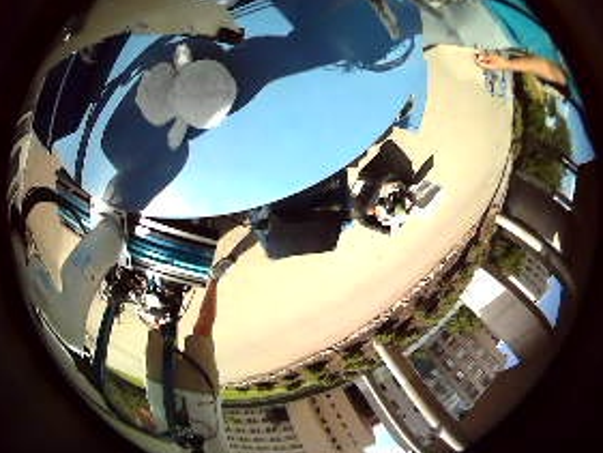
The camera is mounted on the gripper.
> what depth is point (346,316) at
Reply in plain English.
The depth at point (346,316) is 9.3 feet.
> What is the distance between the camera and point (245,271)? Reply in plain English.
Looking through the camera, point (245,271) is about 4.8 feet away.
> From the camera, how far is point (322,46)? Reply in plain English.
The distance between the lens and point (322,46) is 0.5 feet.
> Point (299,280) vs point (245,67), which is nearer the lens? Reply in plain English.
Looking at point (299,280) and point (245,67), what sits nearer the lens is point (245,67).
> i need the depth for point (177,183)
Reply in plain English.
The depth of point (177,183) is 0.8 feet.
> Along the viewing direction, how far away is point (363,179)? Reply in plain English.
From the lens, point (363,179) is about 3.9 feet away.
